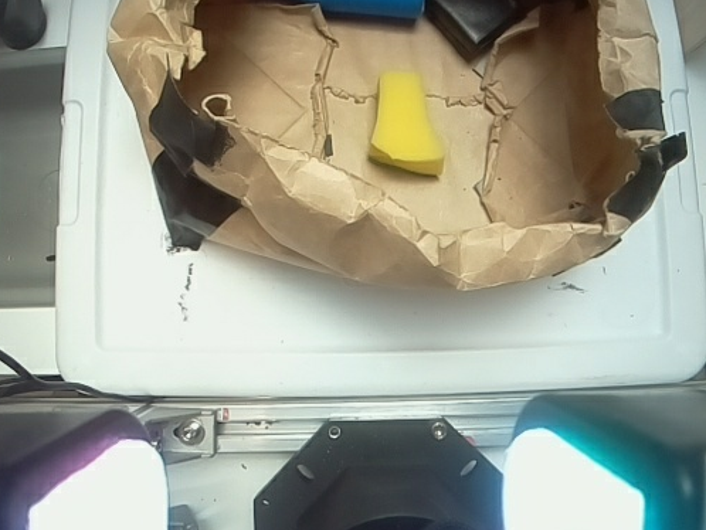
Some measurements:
What's the z-distance of the sponge located at column 406, row 125 from the camera, in centimeters?
=> The sponge located at column 406, row 125 has a depth from the camera of 28 cm.
Would you say pixel column 584, row 340 lies more than 20 cm from where the camera is? Answer yes or no.
=> Yes.
distance the sponge located at column 406, row 125 and pixel column 50, row 98
Measure in centimeters.
=> A string stretched from the sponge located at column 406, row 125 to pixel column 50, row 98 would measure 24 cm.
